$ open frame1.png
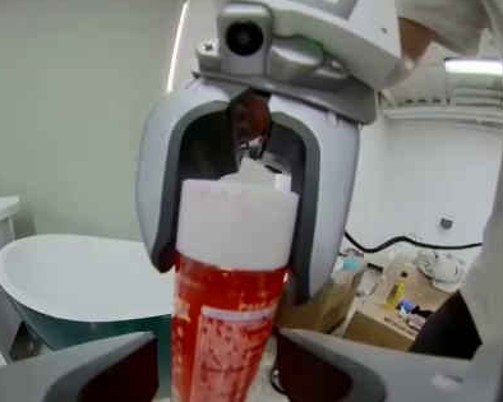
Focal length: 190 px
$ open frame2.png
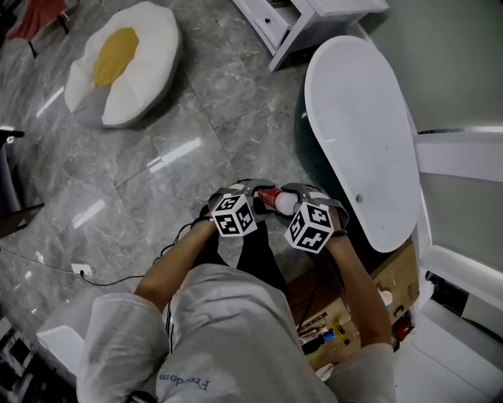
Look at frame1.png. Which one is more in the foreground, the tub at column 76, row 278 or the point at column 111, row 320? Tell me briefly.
The nearer one is the point at column 111, row 320.
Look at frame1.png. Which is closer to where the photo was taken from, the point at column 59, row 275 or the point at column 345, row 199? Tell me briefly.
The point at column 345, row 199, I think.
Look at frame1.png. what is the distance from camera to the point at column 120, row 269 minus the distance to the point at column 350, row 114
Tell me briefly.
The point at column 120, row 269 is farther by 65.7 cm.
